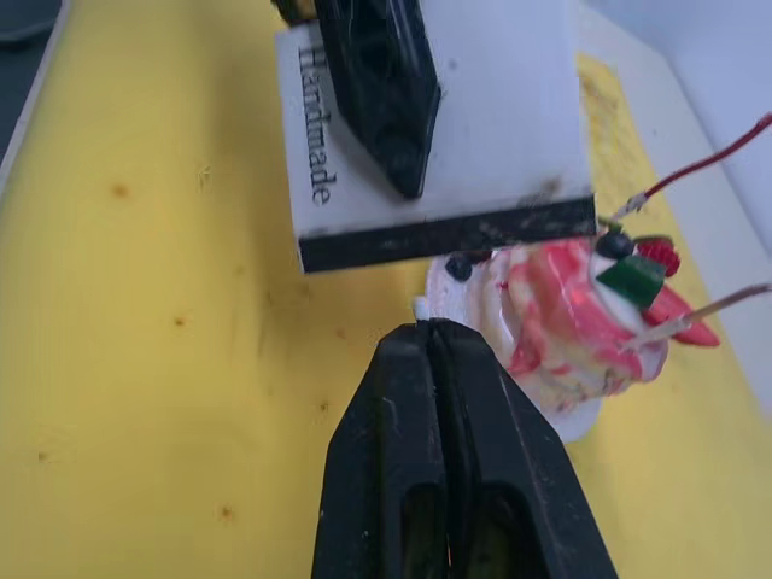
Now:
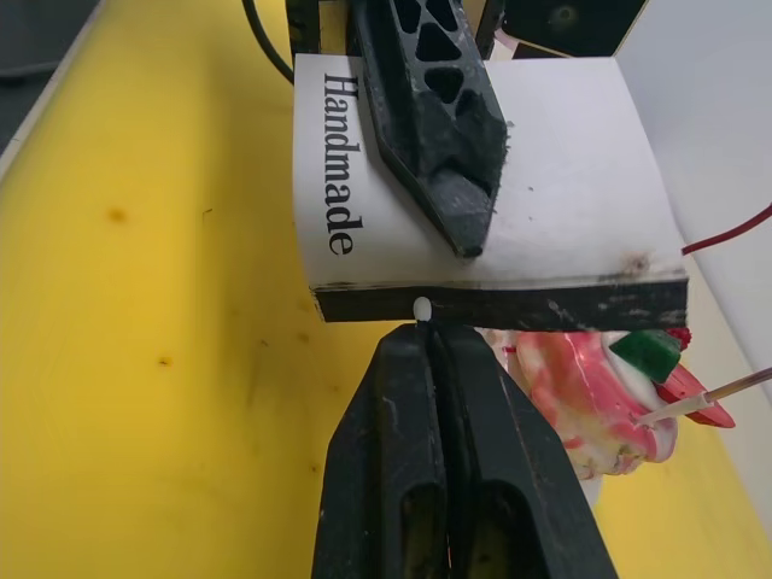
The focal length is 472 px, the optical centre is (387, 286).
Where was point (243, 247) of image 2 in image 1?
[241, 209]
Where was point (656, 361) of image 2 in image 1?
[641, 288]
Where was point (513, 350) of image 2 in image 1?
[505, 286]
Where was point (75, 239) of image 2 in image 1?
[85, 217]
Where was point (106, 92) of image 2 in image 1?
[94, 68]
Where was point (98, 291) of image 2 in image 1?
[112, 263]
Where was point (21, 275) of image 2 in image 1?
[43, 256]
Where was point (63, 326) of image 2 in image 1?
[86, 298]
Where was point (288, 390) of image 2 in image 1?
[295, 338]
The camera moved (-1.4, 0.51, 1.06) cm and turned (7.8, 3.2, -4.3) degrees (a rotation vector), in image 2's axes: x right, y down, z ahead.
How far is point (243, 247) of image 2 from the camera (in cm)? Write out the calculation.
In image 1: (241, 209)
Lens distortion: small
With the camera's turn undone = (241, 209) rotated by (-7.8, -3.2, 4.3) degrees = (218, 261)
Parallax in x = 218 - 243 = -25 px
Pixels from centre = 218 - 387 = -169 px
Depth = (focal length * move right - pixels from centre * move ahead) / parallax = (472 * (-1.4) - (-169) * 1.06) / (-25) = (-660.8 - (-179.14)) / (-25) = -481.66 / (-25) = 19.3 cm
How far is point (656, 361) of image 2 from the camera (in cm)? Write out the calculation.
In image 1: (641, 288)
Lens distortion: small
With the camera's turn undone = (641, 288) rotated by (-7.8, -3.2, 4.3) degrees = (608, 370)
Parallax in x = 608 - 656 = -48 px
Pixels from centre = 608 - 387 = 221 px
Depth = (focal length * move right - pixels from centre * move ahead) / parallax = (472 * (-1.4) - 221 * 1.06) / (-48) = (-660.8 - 234.26) / (-48) = -895.06 / (-48) = 18.6 cm
